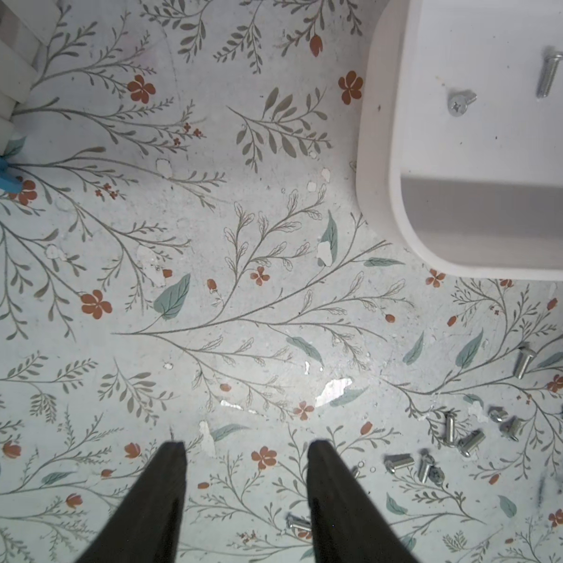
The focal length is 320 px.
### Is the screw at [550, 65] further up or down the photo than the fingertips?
up

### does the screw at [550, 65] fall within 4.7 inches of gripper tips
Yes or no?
no

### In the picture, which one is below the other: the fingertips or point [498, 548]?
point [498, 548]

